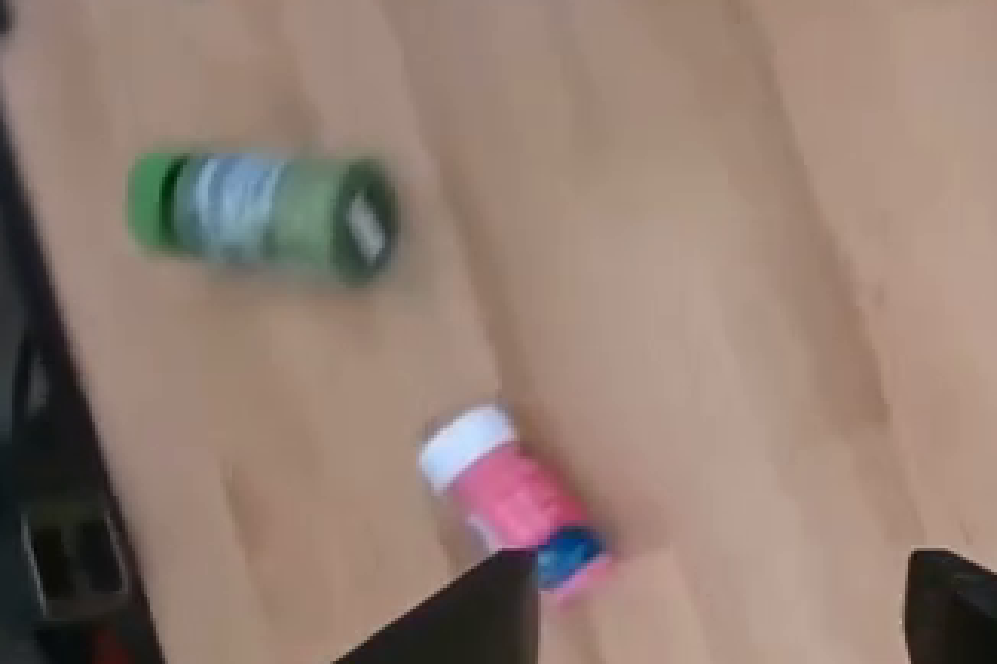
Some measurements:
Query: Width of the pink bottle please. [inches]
Result: 1.4 inches
Query: What's the depth to the pink bottle in inches?
Result: 14.2 inches
